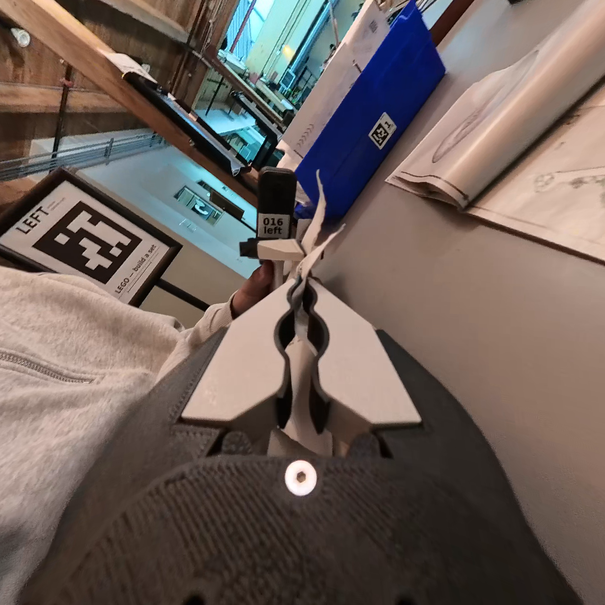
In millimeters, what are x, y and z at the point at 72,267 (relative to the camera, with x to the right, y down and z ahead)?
(-534, -81, 589)

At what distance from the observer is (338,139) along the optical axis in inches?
14.10

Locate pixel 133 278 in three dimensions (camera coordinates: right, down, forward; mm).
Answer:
(-437, -62, 657)

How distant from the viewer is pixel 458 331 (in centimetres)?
14.3

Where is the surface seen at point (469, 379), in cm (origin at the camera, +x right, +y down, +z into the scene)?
(8.2, 3.8, 12.5)

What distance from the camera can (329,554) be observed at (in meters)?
0.041

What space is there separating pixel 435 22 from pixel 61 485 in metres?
0.869

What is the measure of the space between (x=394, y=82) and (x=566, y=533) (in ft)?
1.567

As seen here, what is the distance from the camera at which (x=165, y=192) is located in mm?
4326

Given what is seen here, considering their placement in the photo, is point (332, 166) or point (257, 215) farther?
point (332, 166)

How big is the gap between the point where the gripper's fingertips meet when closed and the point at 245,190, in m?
1.899

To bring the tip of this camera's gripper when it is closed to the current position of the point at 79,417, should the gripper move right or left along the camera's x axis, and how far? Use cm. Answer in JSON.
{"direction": "left", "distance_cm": 18.9}

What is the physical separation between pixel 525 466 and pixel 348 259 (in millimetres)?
245

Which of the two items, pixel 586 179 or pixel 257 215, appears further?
pixel 257 215

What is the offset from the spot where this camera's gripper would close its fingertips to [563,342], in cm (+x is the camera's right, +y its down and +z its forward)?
(10.6, 3.1, -4.9)

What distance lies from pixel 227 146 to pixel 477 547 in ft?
3.419

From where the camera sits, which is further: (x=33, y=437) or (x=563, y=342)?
(x=33, y=437)

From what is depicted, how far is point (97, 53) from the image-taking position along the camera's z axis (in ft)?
4.580

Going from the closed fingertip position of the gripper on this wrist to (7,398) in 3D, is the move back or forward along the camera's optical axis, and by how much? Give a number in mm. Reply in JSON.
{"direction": "forward", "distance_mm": 50}

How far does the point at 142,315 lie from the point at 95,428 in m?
0.152

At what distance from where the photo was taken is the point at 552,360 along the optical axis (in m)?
0.103

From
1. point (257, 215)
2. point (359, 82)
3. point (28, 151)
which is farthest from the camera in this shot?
point (28, 151)

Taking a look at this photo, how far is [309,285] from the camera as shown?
12.3 cm

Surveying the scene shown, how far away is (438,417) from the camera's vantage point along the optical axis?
0.065m

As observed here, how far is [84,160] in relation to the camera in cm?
350.0

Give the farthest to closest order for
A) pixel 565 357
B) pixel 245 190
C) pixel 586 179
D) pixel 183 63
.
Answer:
pixel 183 63
pixel 245 190
pixel 586 179
pixel 565 357

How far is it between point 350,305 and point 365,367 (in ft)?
0.568
